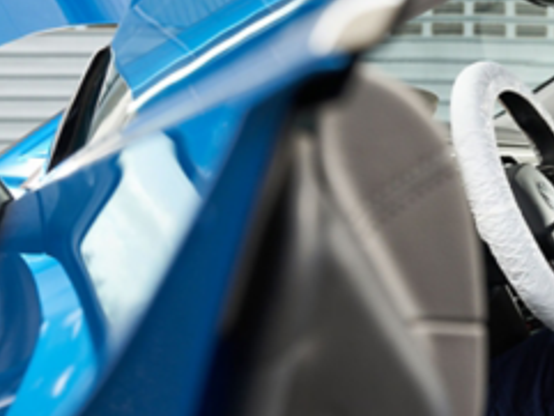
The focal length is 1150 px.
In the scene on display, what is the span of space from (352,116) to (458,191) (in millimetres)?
98

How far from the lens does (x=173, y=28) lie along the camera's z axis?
2.67 feet

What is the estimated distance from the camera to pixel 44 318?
772mm

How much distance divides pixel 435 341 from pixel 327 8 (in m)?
0.16

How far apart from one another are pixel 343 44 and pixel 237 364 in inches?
5.0

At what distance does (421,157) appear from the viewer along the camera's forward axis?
54 centimetres

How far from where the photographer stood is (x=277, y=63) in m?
0.46

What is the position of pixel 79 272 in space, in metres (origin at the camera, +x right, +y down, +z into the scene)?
(-0.11, 0.04, 0.72)

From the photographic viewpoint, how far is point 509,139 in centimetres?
221

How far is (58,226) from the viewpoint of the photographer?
0.82m

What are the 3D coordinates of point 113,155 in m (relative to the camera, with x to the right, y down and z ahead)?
(-0.09, -0.03, 0.69)

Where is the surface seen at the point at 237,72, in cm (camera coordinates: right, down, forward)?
(-2, -6, 54)

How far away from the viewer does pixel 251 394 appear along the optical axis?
17.6 inches

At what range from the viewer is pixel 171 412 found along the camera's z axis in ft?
1.56

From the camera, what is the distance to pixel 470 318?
0.54 metres
